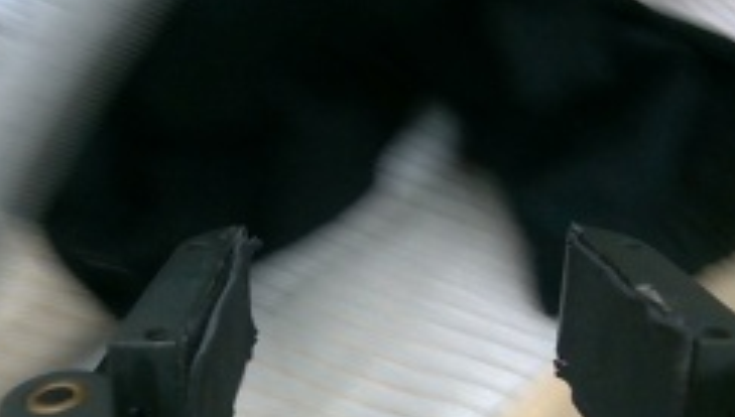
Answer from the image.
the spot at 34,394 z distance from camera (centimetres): 6.5
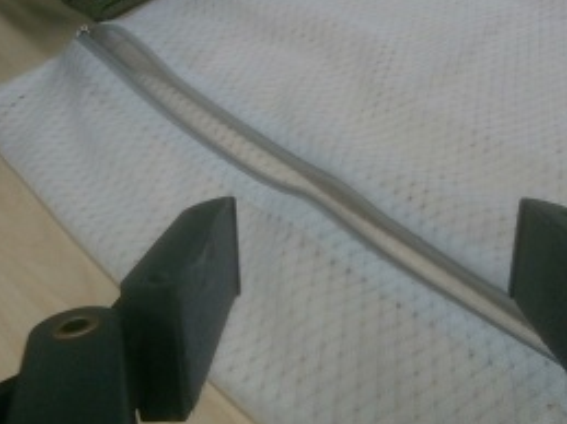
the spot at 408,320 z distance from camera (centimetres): 17.1
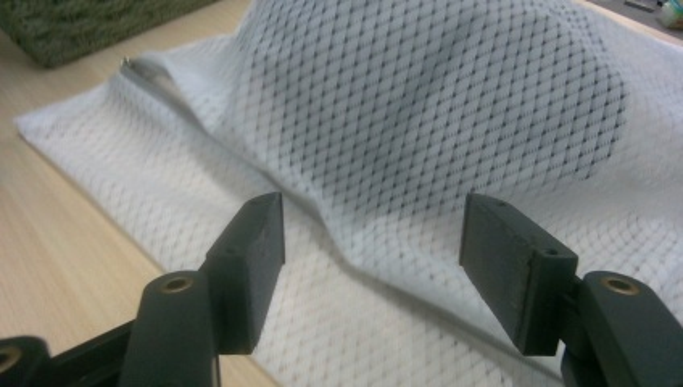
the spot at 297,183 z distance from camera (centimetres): 17.8
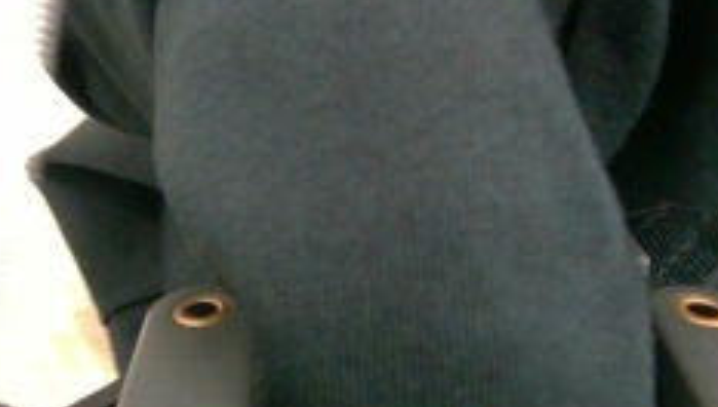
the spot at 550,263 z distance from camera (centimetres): 6.1
